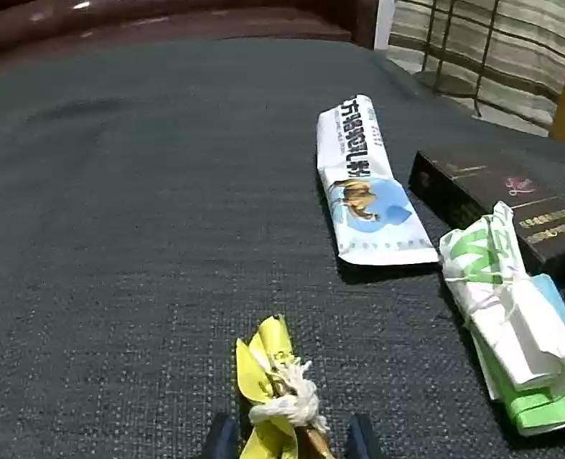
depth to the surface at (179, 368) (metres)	0.13
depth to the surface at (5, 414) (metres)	0.11
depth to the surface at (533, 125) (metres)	1.86
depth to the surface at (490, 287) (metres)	0.14
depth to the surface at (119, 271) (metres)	0.17
